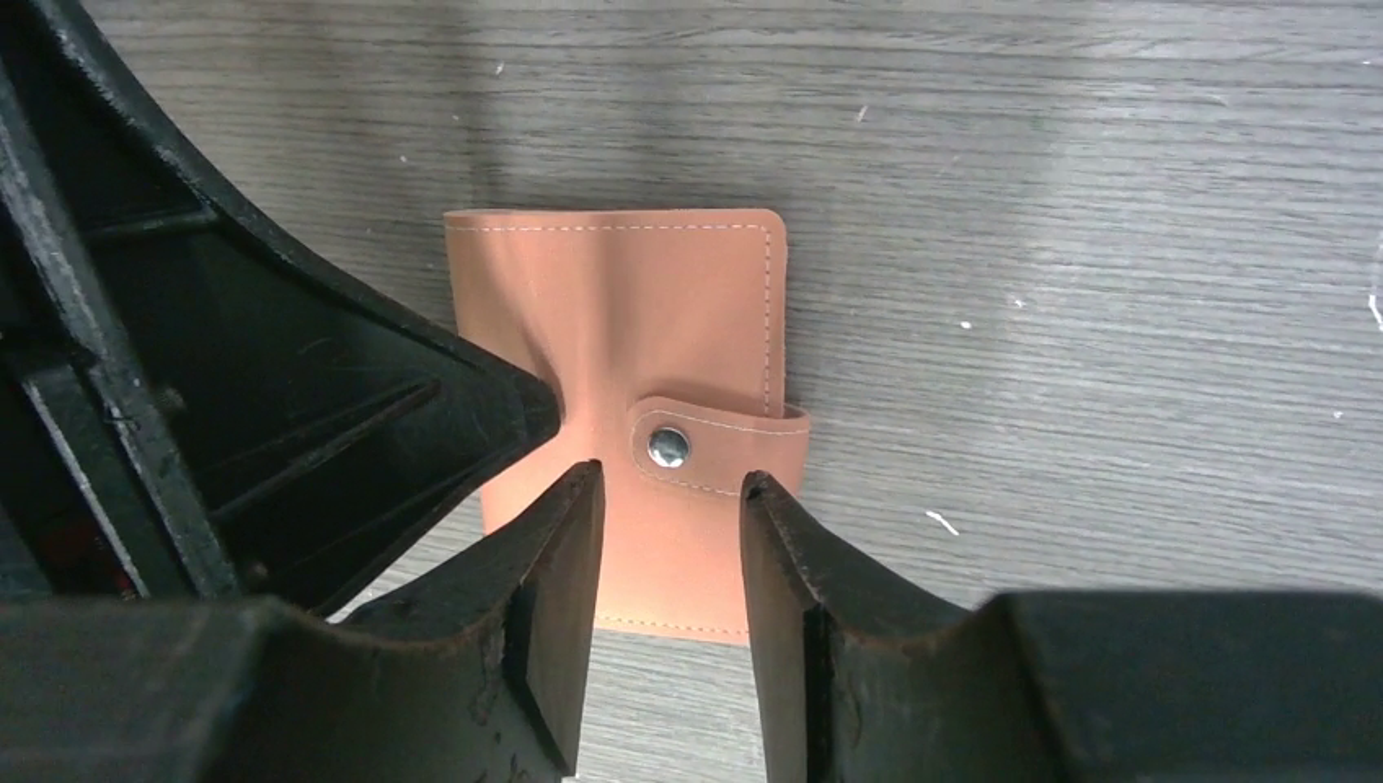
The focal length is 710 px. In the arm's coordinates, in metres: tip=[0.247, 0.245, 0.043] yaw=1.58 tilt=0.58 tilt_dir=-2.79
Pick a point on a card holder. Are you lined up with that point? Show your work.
Card holder: at (627, 300)
Spot straight below the gripper: (679, 466)
Offset right in the image ≈ -0.012 m
Offset up in the image ≈ 0.036 m
Image right, in the arm's axes = (cos(yaw), sin(yaw)) = (cos(1.58), sin(1.58)) = (-0.009, 1.000)
Image up, in the arm's axes = (-sin(yaw), cos(yaw)) = (-1.000, -0.009)
Move = offset right × image right + offset up × image up = -0.012 × (-0.009, 1.000) + 0.036 × (-1.000, -0.009) = (-0.036, -0.012) m
Goal = tip + move = (0.247, 0.245) + (-0.036, -0.012) = (0.211, 0.233) m
Distance to move = √((-0.036)² + (-0.012)²) = 0.038 m
Lined up (within 0.02 m)? 0.038 ≥ 0.02, so no
